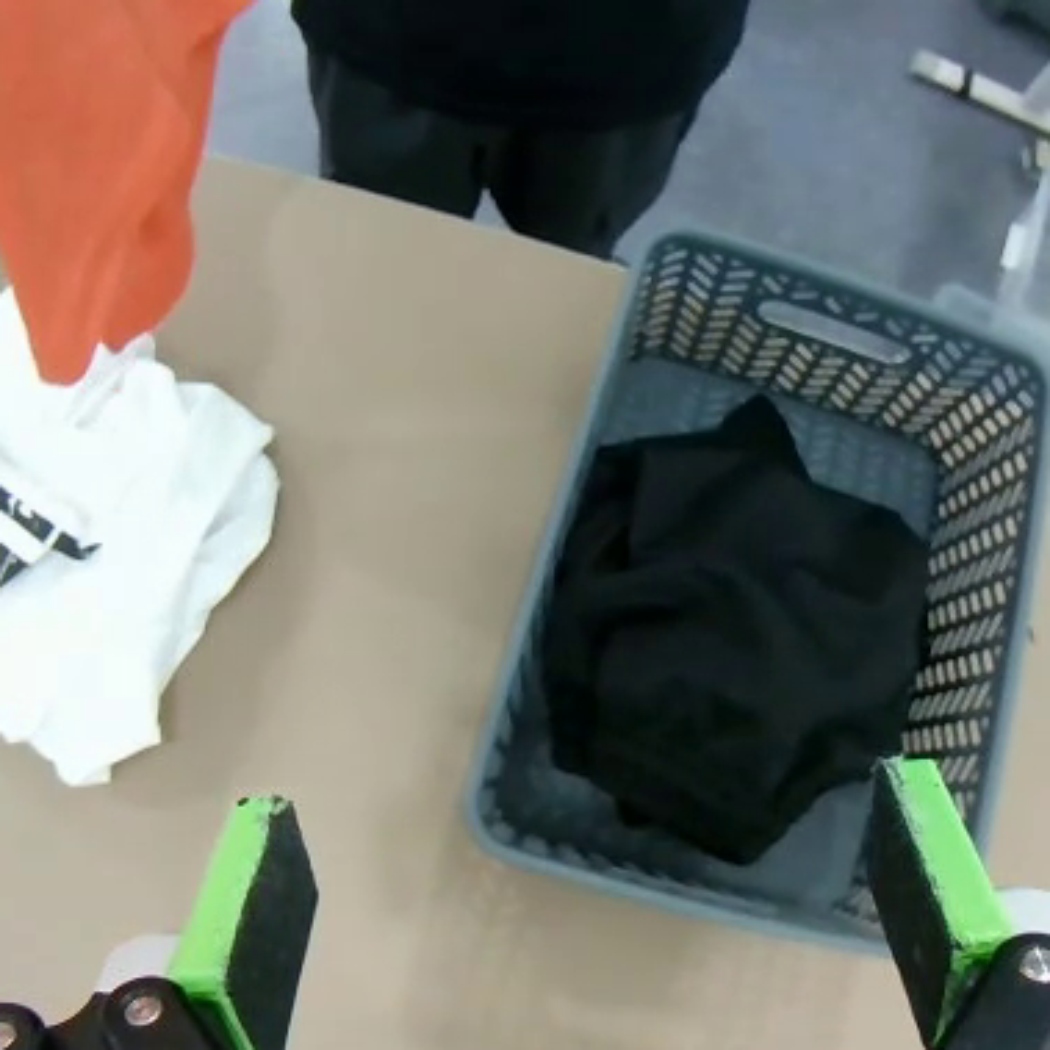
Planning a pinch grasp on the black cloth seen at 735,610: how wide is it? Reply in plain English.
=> Probably around 16.1 cm.
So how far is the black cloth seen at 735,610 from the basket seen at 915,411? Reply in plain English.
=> I'd say 22.0 cm.
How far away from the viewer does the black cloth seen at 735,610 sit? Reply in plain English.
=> Depth: 40.4 cm.
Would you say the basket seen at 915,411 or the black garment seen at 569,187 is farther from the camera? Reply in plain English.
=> That would be the black garment.
